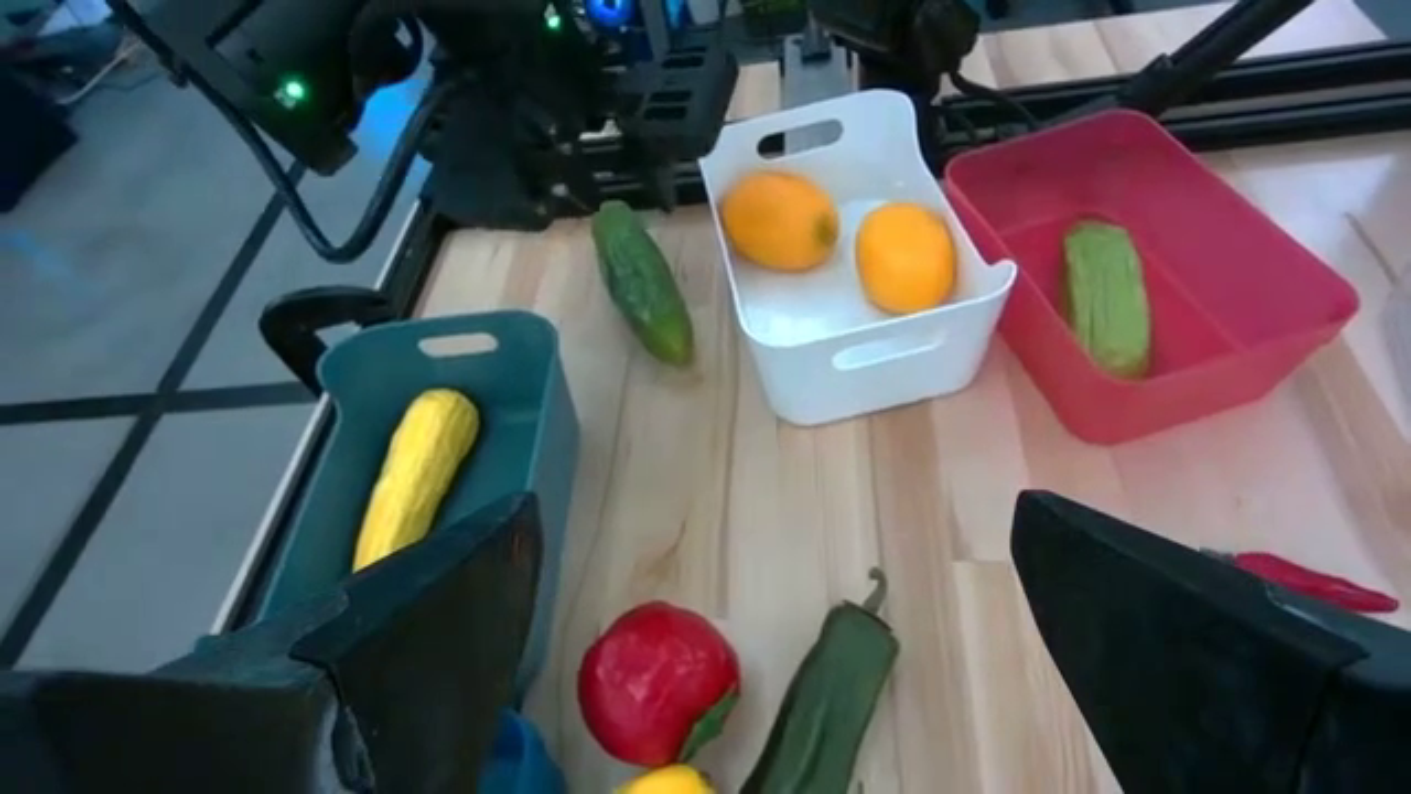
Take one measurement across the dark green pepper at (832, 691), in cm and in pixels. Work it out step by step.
Real span ≈ 3.4 cm
Endpoints: (797, 675), (874, 712)
Span in the image = √((874 − 797)² + (712 − 675)²) = 85 px
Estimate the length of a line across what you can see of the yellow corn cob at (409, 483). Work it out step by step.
Real span ≈ 3.6 cm
Endpoints: (383, 469), (441, 500)
Span in the image = √((441 − 383)² + (500 − 469)²) = 66 px
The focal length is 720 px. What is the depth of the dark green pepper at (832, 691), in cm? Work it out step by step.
Depth = focal length × real span ÷ span in the image = 720 × 3.4 ÷ 85 = 28.8 cm
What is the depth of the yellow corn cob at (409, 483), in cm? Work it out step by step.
Depth = focal length × real span ÷ span in the image = 720 × 3.6 ÷ 66 = 39.3 cm
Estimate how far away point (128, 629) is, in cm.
140.3
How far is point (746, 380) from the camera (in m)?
0.439
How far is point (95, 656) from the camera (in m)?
1.378
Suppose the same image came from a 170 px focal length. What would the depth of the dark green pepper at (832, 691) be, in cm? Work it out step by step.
Depth = focal length × real span ÷ span in the image = 170 × 3.4 ÷ 85 = 6.8 cm
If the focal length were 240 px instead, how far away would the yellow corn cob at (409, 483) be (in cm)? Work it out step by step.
Depth = focal length × real span ÷ span in the image = 240 × 3.6 ÷ 66 = 13.1 cm
